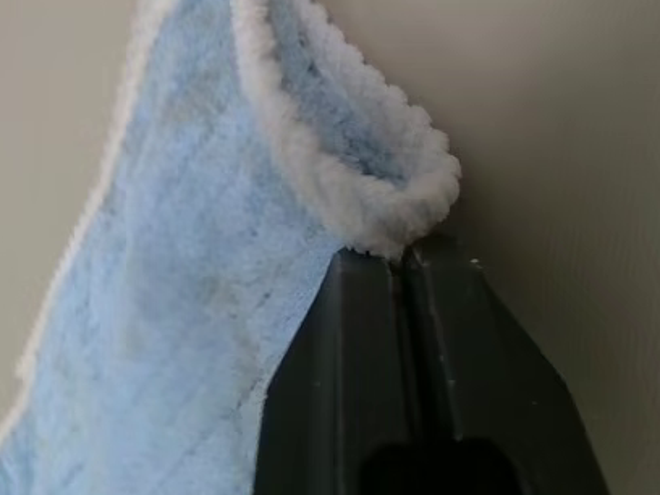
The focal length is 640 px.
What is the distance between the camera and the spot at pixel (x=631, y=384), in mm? 79 mm.
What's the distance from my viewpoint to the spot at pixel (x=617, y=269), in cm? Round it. 8 cm.
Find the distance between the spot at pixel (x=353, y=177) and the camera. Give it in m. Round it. 0.09 m.
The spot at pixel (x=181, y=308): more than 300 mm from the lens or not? No.
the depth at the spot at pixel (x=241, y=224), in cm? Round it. 11 cm.
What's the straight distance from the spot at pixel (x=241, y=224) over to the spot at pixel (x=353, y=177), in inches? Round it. 1 in.
